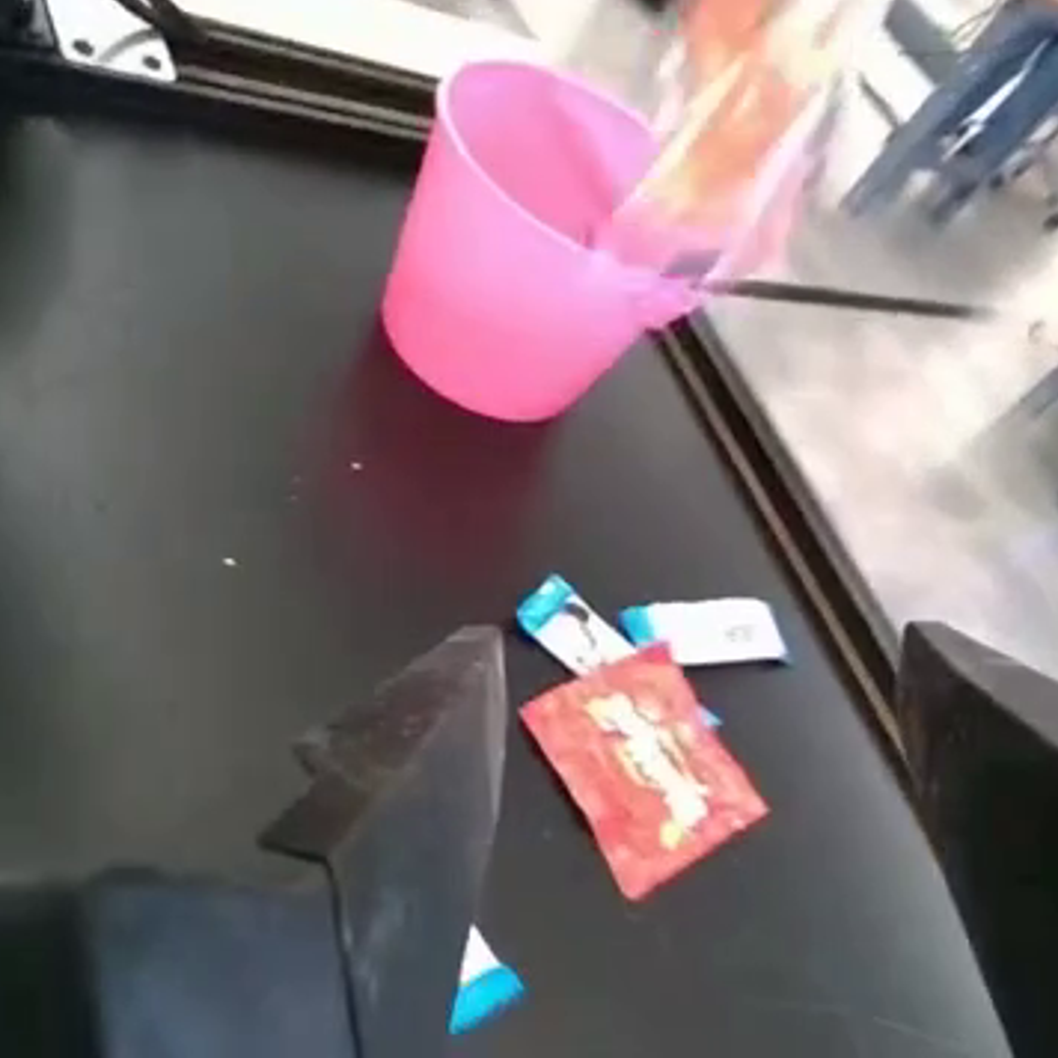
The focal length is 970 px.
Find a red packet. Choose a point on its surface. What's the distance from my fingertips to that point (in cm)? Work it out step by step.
Where the fingertips would meet: at (704, 681), depth ≈ 10.9 cm
Red packet: at (643, 768), depth ≈ 38.4 cm
Forward = object depth − fingertip depth = 38.4 − 10.9 = 27.5 cm
Right of the fingertips ≈ 0.3 cm
Down from the fingertips ≈ 8.1 cm
Distance = √(forward² + right² + down²) = √(27.5² + 0.3² + 8.1²) = 28.7 cm
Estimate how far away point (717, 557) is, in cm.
50.5
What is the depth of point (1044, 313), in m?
3.675
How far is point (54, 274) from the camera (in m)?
0.393
